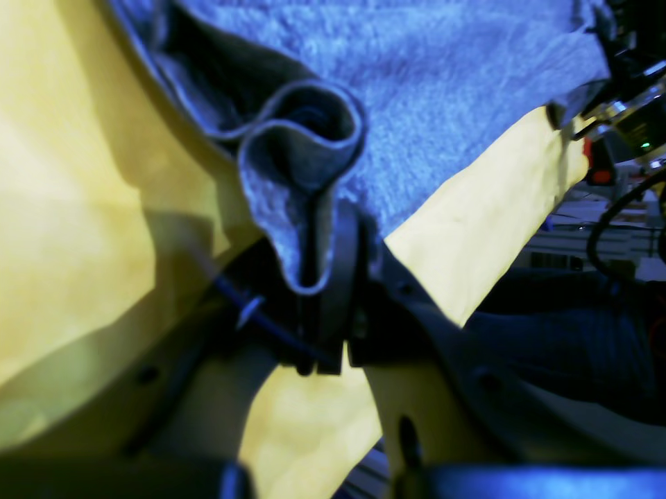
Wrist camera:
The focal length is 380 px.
The distance from the camera to pixel (471, 246) is 0.277 m.
The distance from the camera to pixel (490, 371) is 0.064 m.
For pixel (408, 400) versus pixel (664, 98), the deeper object is pixel (664, 98).
Of pixel (181, 100) and pixel (349, 439), the shallower in depth is pixel (181, 100).
